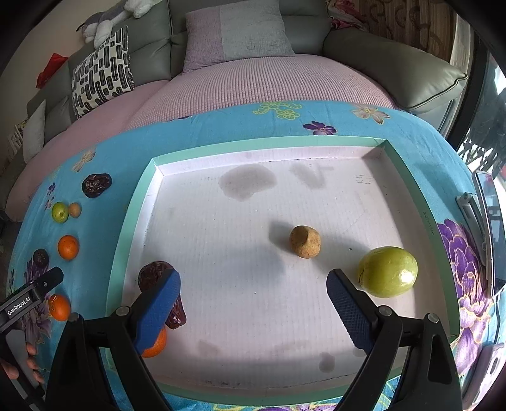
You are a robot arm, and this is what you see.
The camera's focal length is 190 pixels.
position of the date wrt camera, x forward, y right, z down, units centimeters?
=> (12.8, -7.3, 4.2)
